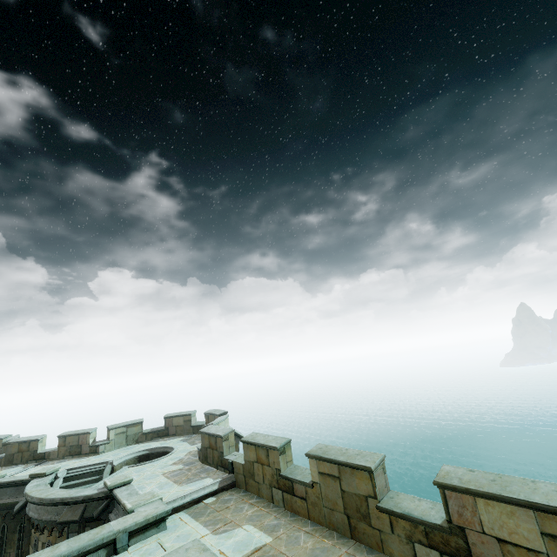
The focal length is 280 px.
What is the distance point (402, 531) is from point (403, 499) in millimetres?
578

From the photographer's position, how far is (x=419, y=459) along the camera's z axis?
239ft

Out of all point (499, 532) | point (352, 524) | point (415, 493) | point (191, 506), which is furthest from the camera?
point (415, 493)

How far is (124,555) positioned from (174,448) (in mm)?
9614

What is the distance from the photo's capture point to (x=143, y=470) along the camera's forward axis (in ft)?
45.1

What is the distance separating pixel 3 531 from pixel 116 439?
5.95 meters

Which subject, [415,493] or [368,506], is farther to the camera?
[415,493]

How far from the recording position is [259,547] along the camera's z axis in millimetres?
7266

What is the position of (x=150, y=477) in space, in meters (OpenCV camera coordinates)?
(-5.83, 9.03, 12.64)

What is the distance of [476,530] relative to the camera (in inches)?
204

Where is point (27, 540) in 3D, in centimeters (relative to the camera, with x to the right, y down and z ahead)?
(-1119, 1166, 1241)

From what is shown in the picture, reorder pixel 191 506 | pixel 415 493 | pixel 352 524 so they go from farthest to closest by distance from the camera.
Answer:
1. pixel 415 493
2. pixel 191 506
3. pixel 352 524

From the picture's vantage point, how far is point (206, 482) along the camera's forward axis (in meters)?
11.1

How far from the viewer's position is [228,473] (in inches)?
461

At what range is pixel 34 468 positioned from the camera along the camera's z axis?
16922mm

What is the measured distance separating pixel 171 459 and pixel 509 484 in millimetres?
15126

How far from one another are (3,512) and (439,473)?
21.1 m

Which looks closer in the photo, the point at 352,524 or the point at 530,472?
the point at 352,524

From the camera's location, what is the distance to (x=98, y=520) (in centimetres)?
1132

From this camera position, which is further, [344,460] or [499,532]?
[344,460]

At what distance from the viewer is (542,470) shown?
60.1 meters

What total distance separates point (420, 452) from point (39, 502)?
8871 cm

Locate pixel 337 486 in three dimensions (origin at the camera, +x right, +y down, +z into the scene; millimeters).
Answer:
(1598, 5645, 7574)
